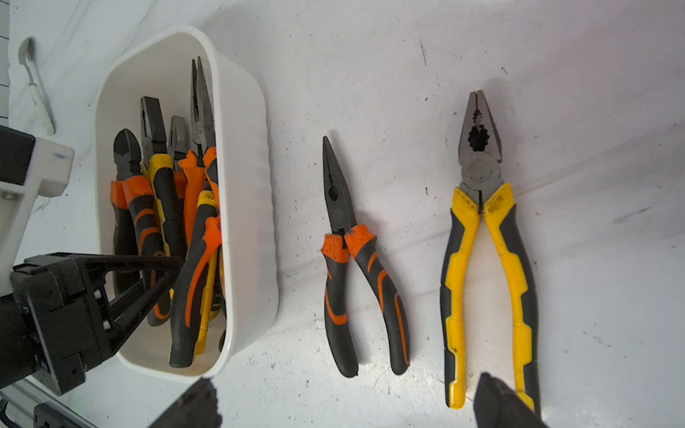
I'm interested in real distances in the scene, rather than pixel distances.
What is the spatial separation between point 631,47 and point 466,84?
81 millimetres

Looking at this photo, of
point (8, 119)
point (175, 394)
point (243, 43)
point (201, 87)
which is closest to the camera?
point (201, 87)

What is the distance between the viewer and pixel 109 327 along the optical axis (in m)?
0.214

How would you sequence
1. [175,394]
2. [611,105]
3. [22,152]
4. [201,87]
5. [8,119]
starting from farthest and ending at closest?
[8,119] → [175,394] → [201,87] → [22,152] → [611,105]

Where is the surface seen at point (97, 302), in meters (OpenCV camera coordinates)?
(-0.152, 0.052, 0.204)

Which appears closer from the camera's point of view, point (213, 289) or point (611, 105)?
point (611, 105)

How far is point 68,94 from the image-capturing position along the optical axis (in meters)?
0.460

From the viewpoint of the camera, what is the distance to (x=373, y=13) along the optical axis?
234 mm

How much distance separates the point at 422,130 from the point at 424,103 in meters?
0.017

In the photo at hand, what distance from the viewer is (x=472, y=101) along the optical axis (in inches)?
7.36

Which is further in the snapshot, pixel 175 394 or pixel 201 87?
pixel 175 394

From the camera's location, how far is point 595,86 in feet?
0.560

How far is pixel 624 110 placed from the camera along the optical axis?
16.5 centimetres

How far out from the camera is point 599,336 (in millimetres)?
170

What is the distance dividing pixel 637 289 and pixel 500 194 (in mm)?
80

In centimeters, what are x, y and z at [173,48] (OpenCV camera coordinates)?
(-13.5, -12.4, 26.2)

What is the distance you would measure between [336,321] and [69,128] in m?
0.476

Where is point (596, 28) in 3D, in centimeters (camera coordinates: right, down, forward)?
(13.7, -9.3, 17.1)

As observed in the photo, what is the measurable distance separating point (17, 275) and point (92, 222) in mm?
282

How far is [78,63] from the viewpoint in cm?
44.4

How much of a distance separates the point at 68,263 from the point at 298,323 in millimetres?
157

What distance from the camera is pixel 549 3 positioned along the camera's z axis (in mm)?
181

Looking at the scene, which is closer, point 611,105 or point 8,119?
point 611,105
